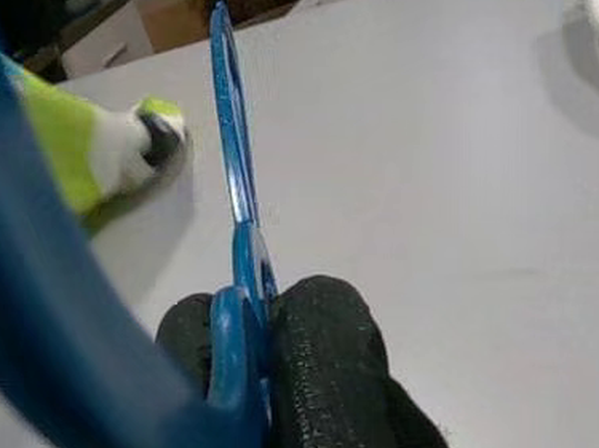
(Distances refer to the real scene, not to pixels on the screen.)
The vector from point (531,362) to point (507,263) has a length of 6 cm.
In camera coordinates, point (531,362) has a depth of 22 cm.
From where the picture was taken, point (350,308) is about 8 cm away.
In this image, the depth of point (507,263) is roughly 27 cm.
